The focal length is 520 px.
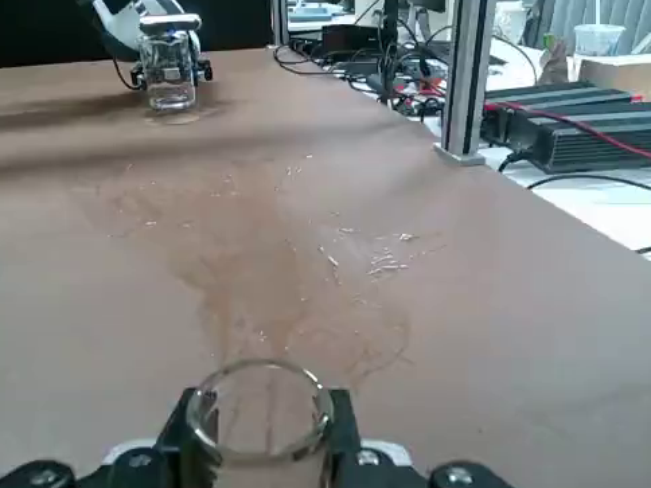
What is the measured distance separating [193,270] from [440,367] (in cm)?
24.1

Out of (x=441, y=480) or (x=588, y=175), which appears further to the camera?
(x=588, y=175)

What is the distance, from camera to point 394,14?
1.538 m

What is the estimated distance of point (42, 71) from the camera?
146.6 cm

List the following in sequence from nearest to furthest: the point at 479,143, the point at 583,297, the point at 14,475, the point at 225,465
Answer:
1. the point at 14,475
2. the point at 225,465
3. the point at 583,297
4. the point at 479,143

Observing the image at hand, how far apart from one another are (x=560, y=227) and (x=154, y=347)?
421 mm

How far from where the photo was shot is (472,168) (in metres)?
0.715

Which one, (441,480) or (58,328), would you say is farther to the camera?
(58,328)

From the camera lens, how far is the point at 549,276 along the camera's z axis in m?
0.473

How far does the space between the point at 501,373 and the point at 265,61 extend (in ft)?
4.415

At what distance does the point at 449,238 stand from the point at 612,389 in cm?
21.9

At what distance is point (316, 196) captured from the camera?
631 millimetres

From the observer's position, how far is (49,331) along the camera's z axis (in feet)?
1.315

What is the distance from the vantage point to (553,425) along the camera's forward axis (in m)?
0.324

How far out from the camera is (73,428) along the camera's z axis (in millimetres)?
317

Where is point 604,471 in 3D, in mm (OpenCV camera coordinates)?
(153, 125, 295)

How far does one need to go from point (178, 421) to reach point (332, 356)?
25.3cm

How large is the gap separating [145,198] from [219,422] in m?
0.536

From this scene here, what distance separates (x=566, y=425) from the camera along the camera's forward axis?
1.062 ft

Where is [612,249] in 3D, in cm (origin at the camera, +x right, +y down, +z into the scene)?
(27.6, 0.5, 51.5)

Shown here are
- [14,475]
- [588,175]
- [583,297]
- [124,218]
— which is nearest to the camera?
[14,475]

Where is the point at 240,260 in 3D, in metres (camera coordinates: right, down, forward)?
(-0.083, 0.016, 0.500)
